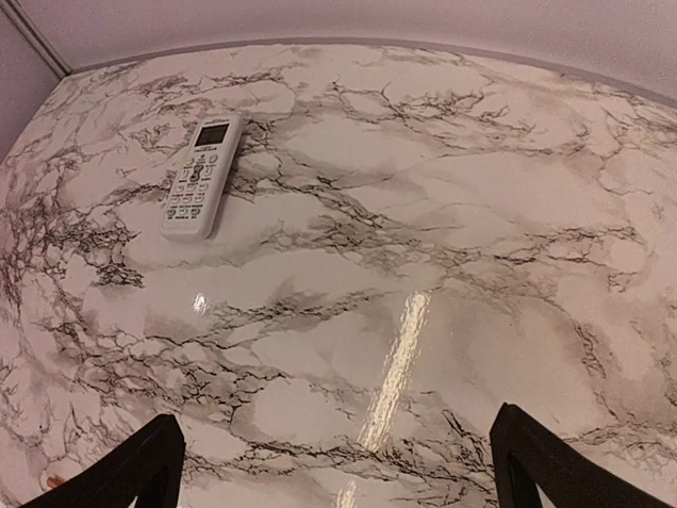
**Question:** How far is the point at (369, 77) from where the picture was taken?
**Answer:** 33.7 centimetres

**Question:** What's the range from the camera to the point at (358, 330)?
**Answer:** 23.5 centimetres

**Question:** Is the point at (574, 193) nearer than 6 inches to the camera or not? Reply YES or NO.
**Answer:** NO

